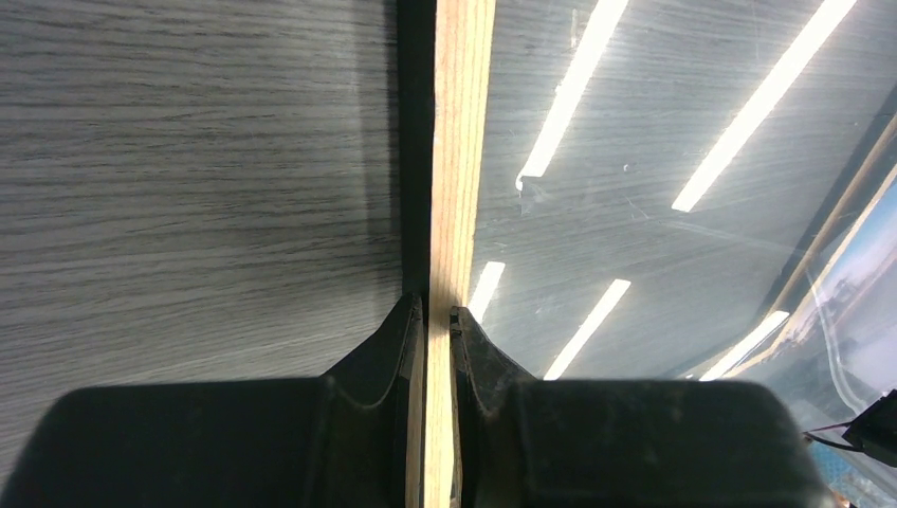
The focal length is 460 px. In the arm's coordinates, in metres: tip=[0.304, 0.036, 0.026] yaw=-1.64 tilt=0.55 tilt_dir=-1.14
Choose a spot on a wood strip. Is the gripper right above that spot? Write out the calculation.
Wood strip: at (456, 196)
Going straight down, the gripper lands at: (415, 281)
Gap right in the picture ≈ 0.009 m
Gap up in the picture ≈ 0.037 m
Picture right, in the arm's axes = (cos(yaw), sin(yaw)) = (cos(-1.64), sin(-1.64)) = (-0.069, -0.998)
Picture up, in the arm's axes = (-sin(yaw), cos(yaw)) = (0.998, -0.069)
Move = gap right × picture right + gap up × picture up = 0.009 × (-0.069, -0.998) + 0.037 × (0.998, -0.069) = (0.036, -0.012) m
Target = tip + move = (0.304, 0.036) + (0.036, -0.012) = (0.340, 0.024) m
Length of the move = √(0.036² + (-0.012)²) = 0.038 m
Lined up (within 0.02 m)? 0.038 ≥ 0.02, so no
